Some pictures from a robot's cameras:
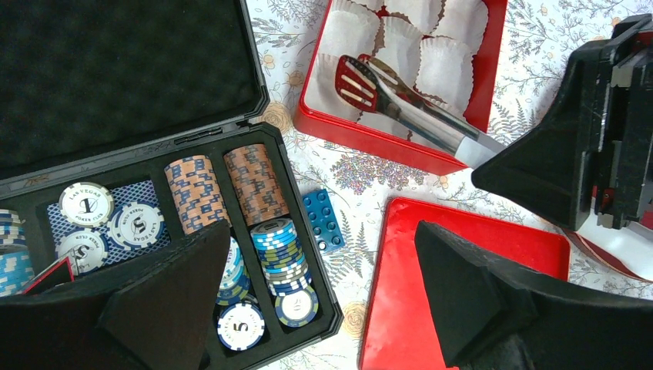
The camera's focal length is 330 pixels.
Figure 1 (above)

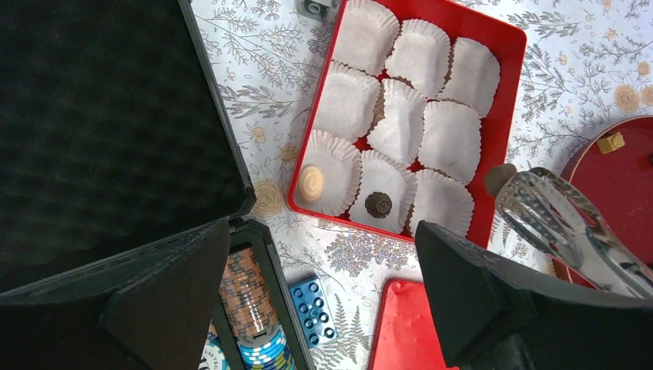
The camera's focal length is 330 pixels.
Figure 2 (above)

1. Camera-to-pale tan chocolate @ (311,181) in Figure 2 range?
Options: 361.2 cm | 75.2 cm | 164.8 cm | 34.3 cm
34.3 cm
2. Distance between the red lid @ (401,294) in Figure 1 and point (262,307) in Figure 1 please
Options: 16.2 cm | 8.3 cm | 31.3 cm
16.2 cm
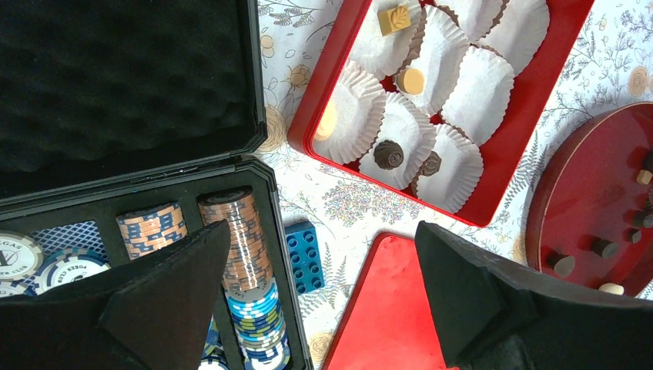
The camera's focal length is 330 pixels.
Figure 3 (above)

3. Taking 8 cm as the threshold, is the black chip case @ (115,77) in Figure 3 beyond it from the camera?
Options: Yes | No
Yes
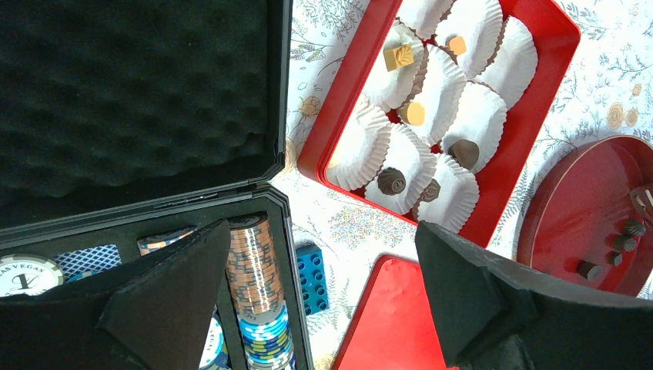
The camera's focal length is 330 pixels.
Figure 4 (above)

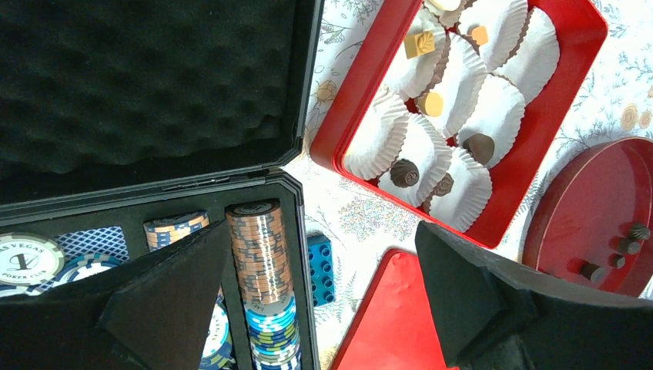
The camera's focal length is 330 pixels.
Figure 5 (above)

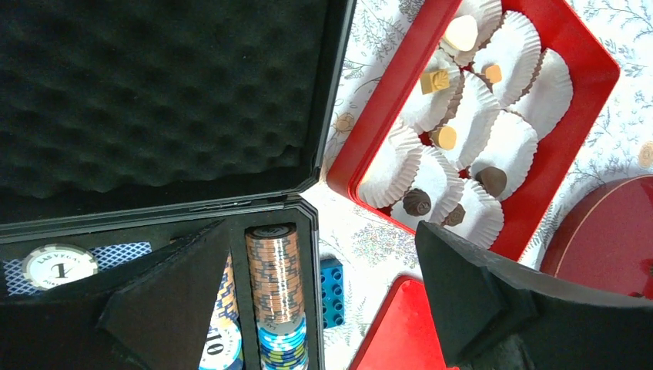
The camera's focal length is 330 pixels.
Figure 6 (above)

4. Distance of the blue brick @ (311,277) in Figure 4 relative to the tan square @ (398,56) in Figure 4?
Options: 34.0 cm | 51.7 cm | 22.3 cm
22.3 cm
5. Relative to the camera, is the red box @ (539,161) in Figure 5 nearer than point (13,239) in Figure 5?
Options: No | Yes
No
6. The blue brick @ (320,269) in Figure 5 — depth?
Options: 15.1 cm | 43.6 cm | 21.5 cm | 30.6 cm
30.6 cm
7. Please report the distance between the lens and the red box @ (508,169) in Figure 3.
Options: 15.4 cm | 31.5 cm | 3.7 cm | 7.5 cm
31.5 cm
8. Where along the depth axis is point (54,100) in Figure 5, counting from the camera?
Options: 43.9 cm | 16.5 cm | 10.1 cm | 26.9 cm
16.5 cm
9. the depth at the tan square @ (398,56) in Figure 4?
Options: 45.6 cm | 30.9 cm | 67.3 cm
30.9 cm
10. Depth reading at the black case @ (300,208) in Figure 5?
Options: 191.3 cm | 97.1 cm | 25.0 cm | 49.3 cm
25.0 cm
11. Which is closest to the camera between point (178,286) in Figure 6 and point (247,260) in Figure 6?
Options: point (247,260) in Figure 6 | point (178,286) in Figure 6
point (178,286) in Figure 6
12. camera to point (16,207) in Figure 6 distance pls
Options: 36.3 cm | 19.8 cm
19.8 cm
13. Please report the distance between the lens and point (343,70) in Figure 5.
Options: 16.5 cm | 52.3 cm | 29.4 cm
29.4 cm
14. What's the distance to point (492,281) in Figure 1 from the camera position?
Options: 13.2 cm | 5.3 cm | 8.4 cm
8.4 cm
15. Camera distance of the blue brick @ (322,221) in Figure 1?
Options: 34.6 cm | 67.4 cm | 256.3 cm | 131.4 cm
34.6 cm
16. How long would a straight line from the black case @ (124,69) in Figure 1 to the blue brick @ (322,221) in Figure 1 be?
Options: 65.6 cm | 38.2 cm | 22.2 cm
22.2 cm
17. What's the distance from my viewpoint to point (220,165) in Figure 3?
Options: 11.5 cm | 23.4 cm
23.4 cm
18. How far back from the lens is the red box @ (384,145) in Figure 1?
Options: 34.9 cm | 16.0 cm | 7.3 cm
34.9 cm
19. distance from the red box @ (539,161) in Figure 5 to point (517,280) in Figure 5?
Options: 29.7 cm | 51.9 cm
29.7 cm
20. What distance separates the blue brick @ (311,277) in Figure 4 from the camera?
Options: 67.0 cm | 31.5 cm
31.5 cm
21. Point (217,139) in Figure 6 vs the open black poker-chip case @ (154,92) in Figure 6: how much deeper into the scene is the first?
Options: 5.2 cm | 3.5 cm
3.5 cm
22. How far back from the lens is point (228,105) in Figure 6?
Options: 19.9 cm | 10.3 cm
19.9 cm
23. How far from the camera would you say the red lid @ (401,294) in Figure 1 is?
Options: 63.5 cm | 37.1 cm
37.1 cm
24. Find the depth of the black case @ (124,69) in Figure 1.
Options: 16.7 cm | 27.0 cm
27.0 cm
